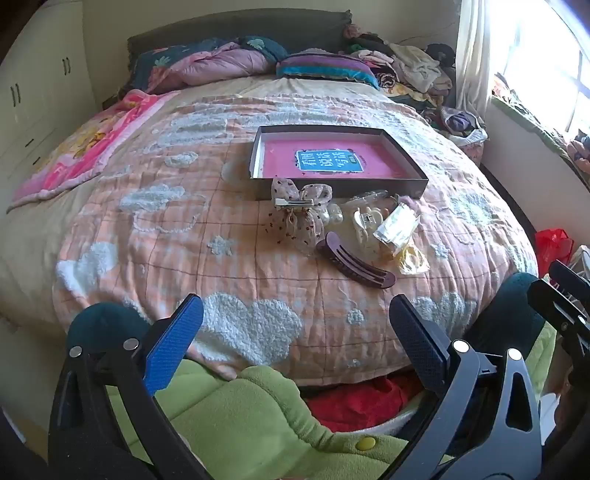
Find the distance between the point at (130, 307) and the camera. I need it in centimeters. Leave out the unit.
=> 22.4
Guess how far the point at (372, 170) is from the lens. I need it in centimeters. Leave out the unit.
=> 41.2
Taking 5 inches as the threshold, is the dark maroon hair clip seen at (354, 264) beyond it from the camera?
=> Yes
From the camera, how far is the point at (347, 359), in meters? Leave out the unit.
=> 0.244
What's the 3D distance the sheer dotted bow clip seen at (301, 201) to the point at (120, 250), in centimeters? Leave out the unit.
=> 28.2
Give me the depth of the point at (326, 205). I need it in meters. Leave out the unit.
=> 0.317
